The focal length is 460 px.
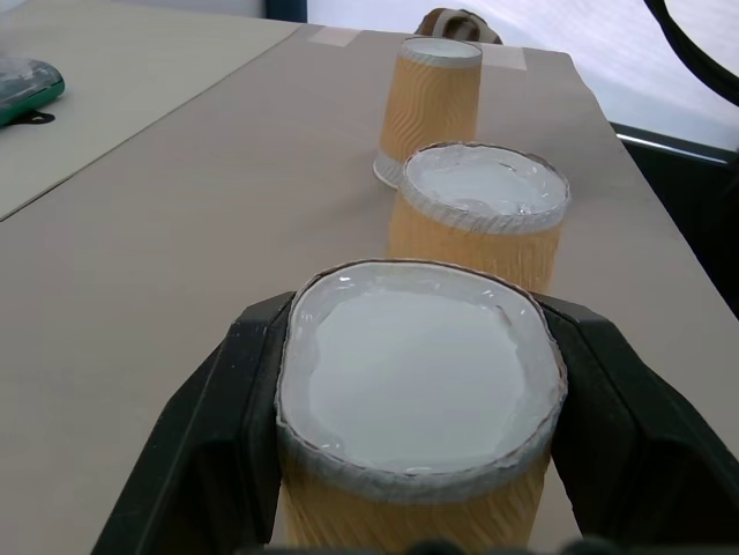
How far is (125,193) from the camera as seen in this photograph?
0.278m

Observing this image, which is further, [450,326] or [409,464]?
[450,326]

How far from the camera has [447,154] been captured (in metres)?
0.157

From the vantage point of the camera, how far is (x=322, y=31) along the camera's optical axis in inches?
26.06

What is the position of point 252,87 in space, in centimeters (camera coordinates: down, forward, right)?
(-19.1, 44.7, -11.5)

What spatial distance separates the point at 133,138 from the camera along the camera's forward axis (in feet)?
1.119

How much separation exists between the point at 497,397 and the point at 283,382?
0.033 metres

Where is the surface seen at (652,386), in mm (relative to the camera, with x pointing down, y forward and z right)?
(15, 63, 40)

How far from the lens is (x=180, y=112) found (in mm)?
386

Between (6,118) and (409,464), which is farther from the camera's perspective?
(6,118)

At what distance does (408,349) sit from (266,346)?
24 millimetres

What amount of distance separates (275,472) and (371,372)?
0.021 metres

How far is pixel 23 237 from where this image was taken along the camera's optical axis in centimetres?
23.7

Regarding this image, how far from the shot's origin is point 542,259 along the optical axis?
0.147 m

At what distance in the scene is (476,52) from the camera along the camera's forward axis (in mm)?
276

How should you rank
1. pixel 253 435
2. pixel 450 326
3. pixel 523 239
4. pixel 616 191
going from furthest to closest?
pixel 616 191, pixel 523 239, pixel 450 326, pixel 253 435

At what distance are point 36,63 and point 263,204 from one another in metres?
0.282

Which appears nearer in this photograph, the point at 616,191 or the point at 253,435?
the point at 253,435

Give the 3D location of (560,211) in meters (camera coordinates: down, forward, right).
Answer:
(-0.021, 0.138, 0.059)

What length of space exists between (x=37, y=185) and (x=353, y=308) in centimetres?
28.6

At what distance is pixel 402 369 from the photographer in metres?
0.074

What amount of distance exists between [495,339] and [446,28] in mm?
1269

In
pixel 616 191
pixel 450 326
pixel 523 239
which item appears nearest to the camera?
pixel 450 326
